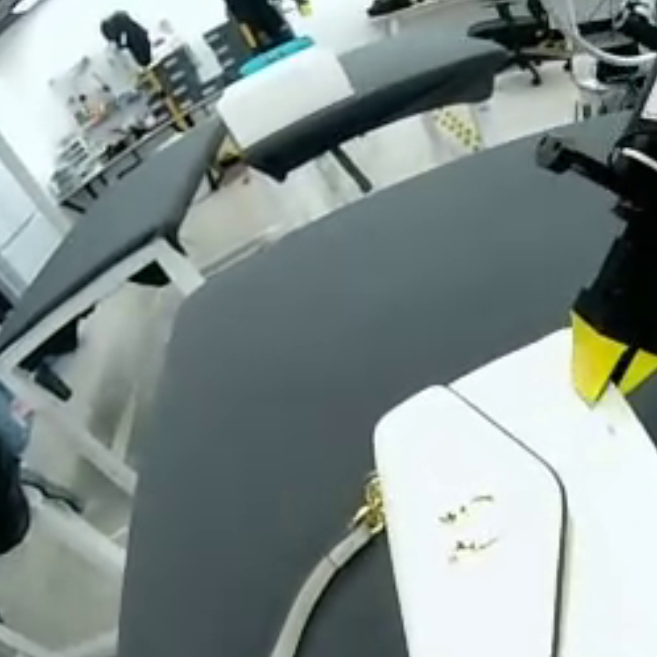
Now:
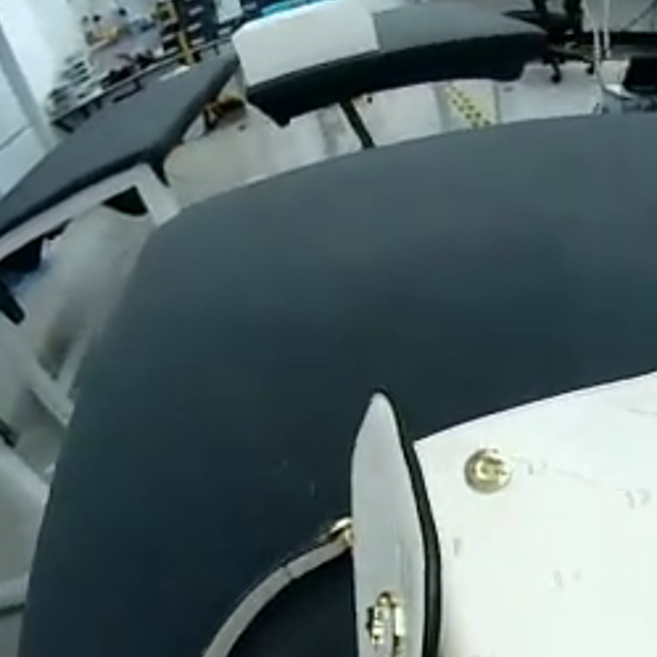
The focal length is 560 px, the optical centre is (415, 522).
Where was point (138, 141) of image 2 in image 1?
[149, 217]
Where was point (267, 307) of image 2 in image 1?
[286, 361]
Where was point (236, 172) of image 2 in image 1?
[247, 229]
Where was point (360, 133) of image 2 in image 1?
[355, 176]
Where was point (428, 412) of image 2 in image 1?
hidden
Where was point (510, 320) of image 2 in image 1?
[480, 339]
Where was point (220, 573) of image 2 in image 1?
[271, 576]
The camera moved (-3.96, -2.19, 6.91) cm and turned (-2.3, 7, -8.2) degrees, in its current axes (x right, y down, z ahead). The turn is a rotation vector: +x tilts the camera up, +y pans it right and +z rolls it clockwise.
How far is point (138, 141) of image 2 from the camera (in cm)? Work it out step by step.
In image 1: (149, 217)
Lens distortion: too large to triangulate
Estimated depth ≈ 96.2 cm
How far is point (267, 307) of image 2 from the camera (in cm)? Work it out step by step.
In image 1: (286, 361)
Lens distortion: too large to triangulate
Estimated depth ≈ 39.5 cm
